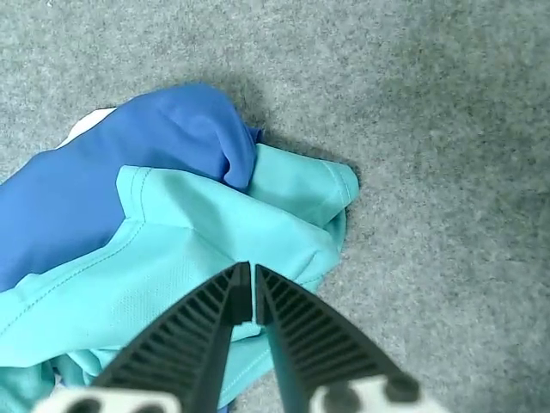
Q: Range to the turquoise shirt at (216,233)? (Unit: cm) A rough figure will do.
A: 22cm
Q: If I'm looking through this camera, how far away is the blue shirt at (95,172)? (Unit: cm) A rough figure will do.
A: 25cm
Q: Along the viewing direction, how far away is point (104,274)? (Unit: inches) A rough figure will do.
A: 8in
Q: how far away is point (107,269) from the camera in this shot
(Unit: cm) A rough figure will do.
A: 21cm
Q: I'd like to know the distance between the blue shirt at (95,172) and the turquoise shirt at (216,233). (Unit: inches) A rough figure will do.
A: 4in
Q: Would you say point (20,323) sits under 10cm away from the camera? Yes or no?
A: No
